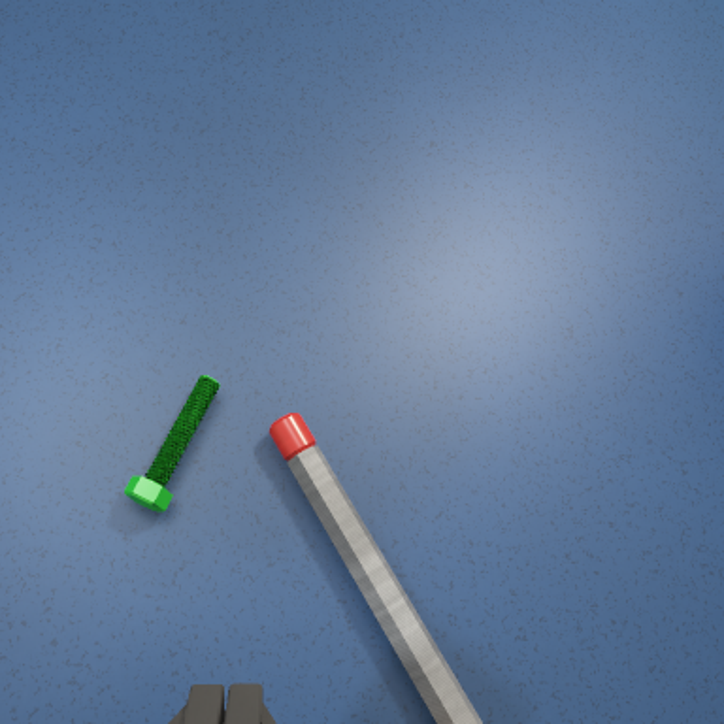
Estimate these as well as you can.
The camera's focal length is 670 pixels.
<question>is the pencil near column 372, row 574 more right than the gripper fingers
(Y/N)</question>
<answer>Y</answer>
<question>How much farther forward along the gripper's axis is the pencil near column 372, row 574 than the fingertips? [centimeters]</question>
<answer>4.4 cm</answer>
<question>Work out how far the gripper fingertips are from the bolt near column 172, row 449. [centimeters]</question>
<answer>6.5 cm</answer>
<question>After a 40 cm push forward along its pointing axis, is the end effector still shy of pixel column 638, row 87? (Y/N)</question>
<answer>N</answer>
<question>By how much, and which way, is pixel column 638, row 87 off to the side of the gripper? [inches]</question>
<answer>5.4 in to the right</answer>
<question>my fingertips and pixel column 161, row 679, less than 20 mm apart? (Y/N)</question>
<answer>N</answer>
